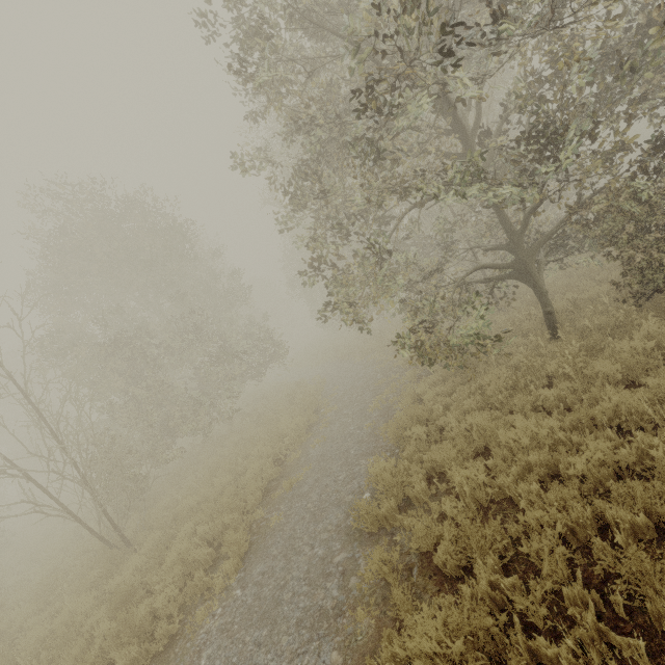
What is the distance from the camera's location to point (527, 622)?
3.46 metres

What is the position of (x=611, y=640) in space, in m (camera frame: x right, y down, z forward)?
(2.50, 2.76, 2.98)

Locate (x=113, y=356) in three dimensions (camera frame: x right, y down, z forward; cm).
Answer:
(-891, 99, 1354)

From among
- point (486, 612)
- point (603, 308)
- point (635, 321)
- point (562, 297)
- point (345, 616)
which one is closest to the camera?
point (486, 612)

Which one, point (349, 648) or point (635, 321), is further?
point (635, 321)

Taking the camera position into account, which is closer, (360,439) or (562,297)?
(360,439)

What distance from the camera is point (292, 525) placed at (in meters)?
7.22

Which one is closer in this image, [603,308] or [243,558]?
[243,558]

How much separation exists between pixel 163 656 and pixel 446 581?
4983 millimetres

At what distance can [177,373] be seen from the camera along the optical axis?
20922mm

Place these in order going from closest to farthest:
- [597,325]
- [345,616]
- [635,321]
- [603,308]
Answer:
[345,616], [635,321], [597,325], [603,308]

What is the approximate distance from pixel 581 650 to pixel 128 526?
1337cm

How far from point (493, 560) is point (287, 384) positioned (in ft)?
54.8

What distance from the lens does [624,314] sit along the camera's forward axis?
723 cm

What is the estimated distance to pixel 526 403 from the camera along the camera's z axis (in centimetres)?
647

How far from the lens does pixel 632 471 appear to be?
445cm

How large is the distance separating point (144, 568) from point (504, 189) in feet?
39.2

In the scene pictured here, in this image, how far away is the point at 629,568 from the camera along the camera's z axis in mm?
3123

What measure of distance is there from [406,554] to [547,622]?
1.99m

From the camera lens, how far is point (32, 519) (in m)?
22.2

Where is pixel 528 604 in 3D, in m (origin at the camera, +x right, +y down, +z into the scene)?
(1.93, 2.68, 3.28)

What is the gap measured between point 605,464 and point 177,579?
318 inches

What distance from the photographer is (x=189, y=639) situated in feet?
18.4
